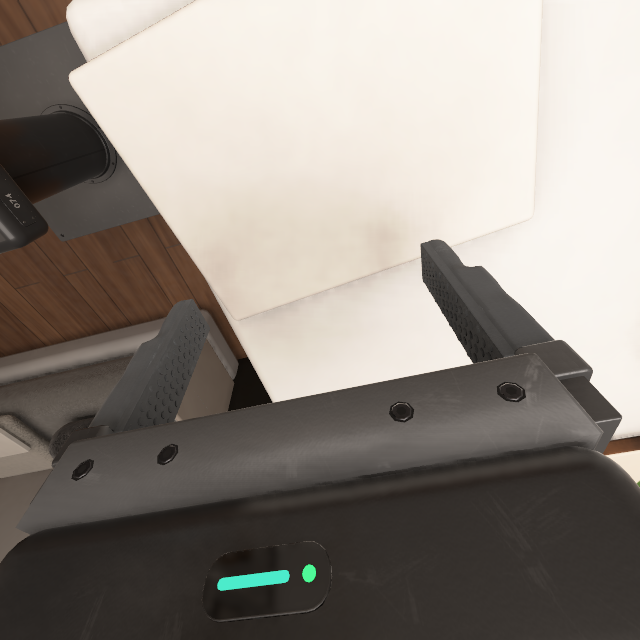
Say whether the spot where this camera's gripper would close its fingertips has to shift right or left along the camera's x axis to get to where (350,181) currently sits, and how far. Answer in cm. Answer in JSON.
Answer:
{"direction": "right", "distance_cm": 2.2}

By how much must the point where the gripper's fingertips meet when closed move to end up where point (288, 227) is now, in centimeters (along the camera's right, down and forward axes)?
(-1.1, -3.5, 1.6)

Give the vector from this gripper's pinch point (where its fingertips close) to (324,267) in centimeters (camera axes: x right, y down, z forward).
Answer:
(0.9, -1.6, 3.2)

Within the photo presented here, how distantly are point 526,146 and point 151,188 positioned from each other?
0.184 m

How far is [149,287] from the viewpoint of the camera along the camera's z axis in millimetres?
1508

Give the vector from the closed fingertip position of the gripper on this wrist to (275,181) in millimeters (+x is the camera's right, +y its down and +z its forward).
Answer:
(-16, -54, 2)

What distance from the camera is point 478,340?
0.096m

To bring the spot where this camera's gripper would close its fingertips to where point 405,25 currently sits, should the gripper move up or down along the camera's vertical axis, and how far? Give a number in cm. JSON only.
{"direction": "up", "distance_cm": 10.1}

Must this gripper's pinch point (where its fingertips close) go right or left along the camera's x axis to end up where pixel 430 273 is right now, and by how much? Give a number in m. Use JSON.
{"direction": "right", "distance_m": 0.053}

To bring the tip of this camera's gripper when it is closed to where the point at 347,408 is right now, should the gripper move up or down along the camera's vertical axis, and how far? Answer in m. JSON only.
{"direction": "down", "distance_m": 0.034}

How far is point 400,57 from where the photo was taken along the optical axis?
5.08 inches

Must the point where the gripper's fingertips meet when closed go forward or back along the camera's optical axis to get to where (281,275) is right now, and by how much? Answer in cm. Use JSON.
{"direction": "forward", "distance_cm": 3.4}

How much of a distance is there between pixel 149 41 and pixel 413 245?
149mm

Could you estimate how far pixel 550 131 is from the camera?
164 millimetres

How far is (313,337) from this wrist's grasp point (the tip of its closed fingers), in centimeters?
9.2

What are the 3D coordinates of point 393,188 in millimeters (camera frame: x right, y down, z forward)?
(38, -67, 160)

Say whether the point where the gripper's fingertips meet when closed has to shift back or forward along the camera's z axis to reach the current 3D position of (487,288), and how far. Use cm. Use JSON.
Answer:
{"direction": "back", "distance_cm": 5.0}

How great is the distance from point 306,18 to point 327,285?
12.0 centimetres

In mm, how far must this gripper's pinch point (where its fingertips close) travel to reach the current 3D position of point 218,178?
70

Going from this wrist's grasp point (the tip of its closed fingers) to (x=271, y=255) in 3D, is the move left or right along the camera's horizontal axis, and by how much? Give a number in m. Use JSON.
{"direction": "left", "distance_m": 0.021}
